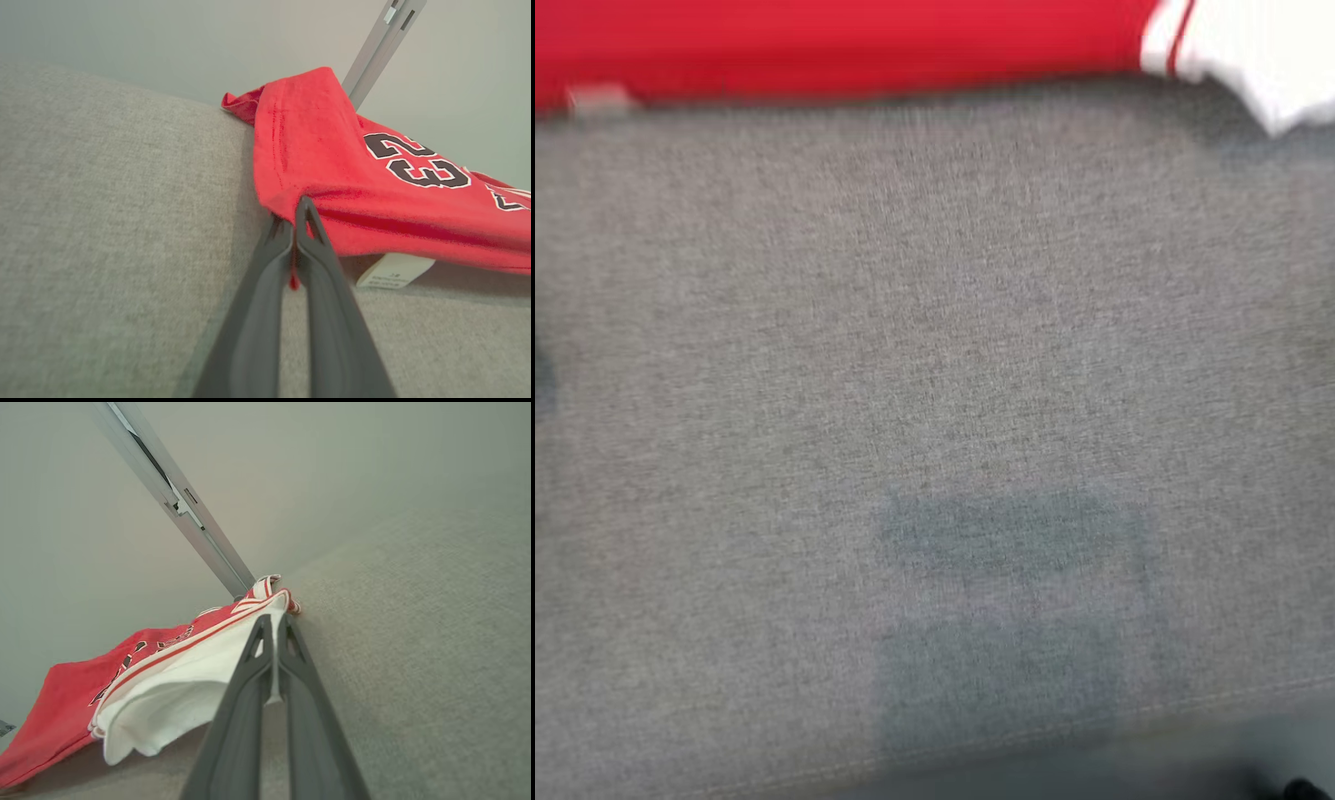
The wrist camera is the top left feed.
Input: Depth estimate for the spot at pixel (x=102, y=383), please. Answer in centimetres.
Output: Around 7.6 cm.
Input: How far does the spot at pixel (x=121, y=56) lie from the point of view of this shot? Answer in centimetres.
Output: It's 39.1 cm away.
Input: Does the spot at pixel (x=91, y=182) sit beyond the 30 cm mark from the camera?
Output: No
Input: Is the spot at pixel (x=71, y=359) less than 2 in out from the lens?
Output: No
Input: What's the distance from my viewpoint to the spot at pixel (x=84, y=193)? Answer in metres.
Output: It's about 0.113 m away.
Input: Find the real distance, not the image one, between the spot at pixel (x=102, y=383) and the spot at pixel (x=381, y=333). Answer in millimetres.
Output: Estimated: 102 mm.
